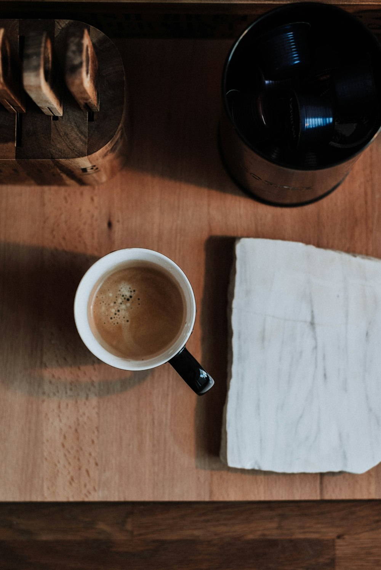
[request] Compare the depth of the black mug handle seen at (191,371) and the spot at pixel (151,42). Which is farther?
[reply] The spot at pixel (151,42).
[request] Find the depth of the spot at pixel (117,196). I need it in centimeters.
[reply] 44.8 cm.
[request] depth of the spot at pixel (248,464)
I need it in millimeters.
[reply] 431 mm.
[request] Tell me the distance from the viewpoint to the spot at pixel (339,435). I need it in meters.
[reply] 0.435 m.
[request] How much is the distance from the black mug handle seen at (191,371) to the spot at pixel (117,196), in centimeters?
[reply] 13.6 cm.
